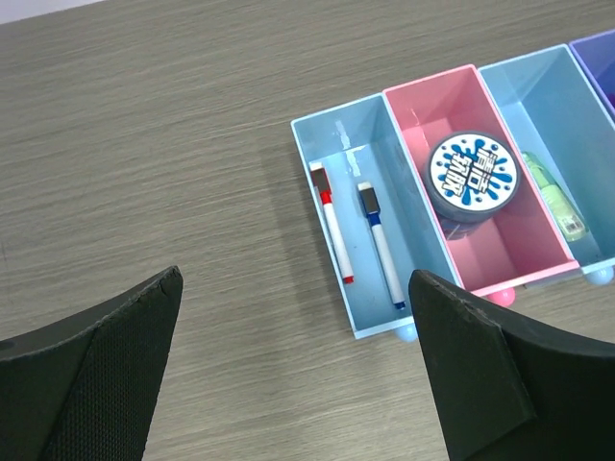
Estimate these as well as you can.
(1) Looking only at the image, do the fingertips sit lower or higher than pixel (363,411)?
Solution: In the image, the fingertips appear higher than pixel (363,411).
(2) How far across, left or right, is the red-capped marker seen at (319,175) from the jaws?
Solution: 1.5 cm right, more or less.
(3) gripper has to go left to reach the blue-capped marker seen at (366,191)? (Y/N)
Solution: N.
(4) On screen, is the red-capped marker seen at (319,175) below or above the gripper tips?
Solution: In the picture, the red-capped marker seen at (319,175) is above the gripper tips.
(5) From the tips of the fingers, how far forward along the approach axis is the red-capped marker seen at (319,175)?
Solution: 17.1 cm.
